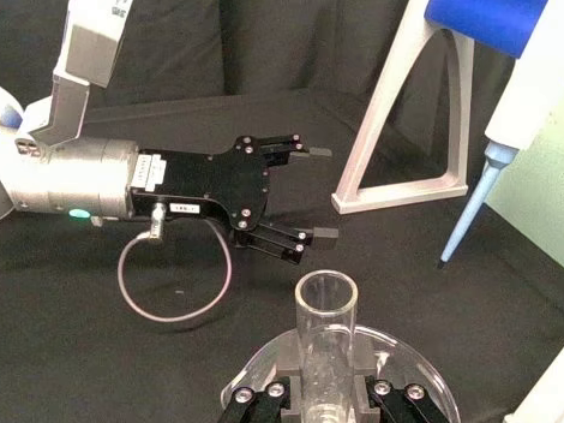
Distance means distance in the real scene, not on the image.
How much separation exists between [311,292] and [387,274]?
31.7 centimetres

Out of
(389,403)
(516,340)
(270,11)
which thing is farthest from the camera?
(270,11)

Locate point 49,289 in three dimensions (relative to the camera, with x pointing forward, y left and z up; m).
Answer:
(0.403, 0.197, -0.066)

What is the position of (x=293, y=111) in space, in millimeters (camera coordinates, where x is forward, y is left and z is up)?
(721, -18, 154)

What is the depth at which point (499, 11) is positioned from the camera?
33.5 centimetres

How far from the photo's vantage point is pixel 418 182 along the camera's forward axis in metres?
0.550

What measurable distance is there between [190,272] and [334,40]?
0.494 meters

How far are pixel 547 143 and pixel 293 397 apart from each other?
2.606ft

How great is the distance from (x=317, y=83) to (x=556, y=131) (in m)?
0.399

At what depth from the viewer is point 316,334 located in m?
0.135

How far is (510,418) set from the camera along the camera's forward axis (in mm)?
315

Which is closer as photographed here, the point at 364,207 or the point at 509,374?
the point at 509,374

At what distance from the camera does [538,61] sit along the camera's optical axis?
0.887 feet

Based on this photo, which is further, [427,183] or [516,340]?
[427,183]

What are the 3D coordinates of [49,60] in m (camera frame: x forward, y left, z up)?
(0.659, 0.325, 0.211)

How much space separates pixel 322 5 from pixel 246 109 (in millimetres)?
197

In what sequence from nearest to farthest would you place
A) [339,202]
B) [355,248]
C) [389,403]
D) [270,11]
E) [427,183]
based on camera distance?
[389,403] → [355,248] → [339,202] → [427,183] → [270,11]

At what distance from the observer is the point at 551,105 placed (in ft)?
0.925

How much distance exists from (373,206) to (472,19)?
0.218 metres

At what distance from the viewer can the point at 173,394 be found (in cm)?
32.9

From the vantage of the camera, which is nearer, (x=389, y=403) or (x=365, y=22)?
(x=389, y=403)

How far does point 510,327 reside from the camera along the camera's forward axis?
396mm

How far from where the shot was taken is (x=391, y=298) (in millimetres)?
421
